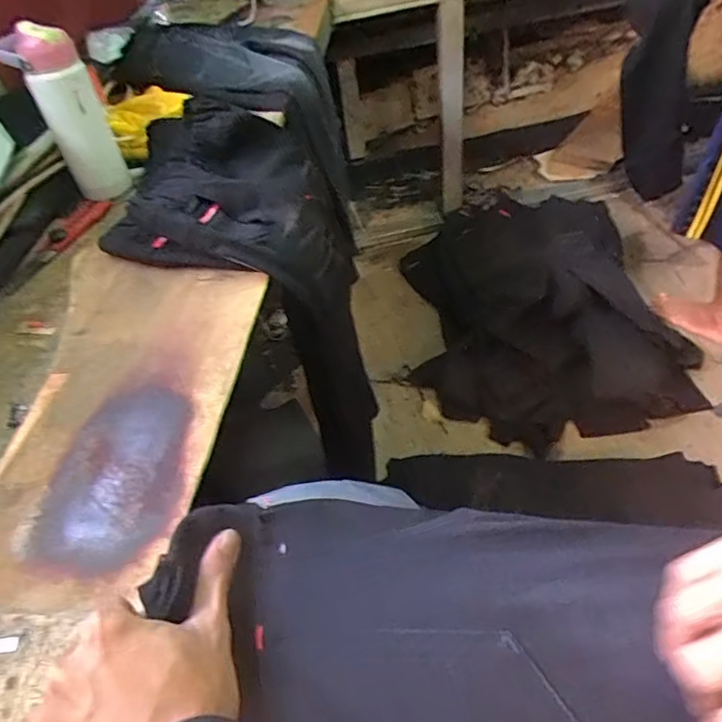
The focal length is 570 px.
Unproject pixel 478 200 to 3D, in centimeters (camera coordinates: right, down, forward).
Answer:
(42.5, -58.0, 207.0)

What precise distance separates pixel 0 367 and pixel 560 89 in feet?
7.795

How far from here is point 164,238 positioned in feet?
2.118

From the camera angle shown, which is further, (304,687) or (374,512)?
(374,512)

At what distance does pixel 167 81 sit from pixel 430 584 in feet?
3.263

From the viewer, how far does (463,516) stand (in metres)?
0.378

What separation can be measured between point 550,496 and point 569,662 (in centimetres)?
91.5

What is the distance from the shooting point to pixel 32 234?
72.9 cm

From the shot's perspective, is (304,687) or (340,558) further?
(340,558)

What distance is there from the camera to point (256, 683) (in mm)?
309

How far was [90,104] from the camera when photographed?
2.604 ft

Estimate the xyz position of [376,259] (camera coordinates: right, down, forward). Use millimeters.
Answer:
(54, -359, 2032)

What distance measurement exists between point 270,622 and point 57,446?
267mm

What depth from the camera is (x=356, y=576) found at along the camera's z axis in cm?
35.3

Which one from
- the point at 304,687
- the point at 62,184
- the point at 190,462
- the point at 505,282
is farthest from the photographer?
the point at 505,282

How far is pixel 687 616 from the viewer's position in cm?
27.0

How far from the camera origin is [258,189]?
0.727 meters

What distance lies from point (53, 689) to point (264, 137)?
0.776 m

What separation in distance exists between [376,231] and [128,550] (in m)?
1.813

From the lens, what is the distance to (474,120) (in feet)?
7.511

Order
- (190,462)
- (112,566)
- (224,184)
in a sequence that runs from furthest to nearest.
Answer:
(224,184) → (190,462) → (112,566)

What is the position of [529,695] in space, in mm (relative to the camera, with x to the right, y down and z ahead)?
(89, 177, 300)

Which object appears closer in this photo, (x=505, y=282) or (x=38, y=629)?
(x=38, y=629)
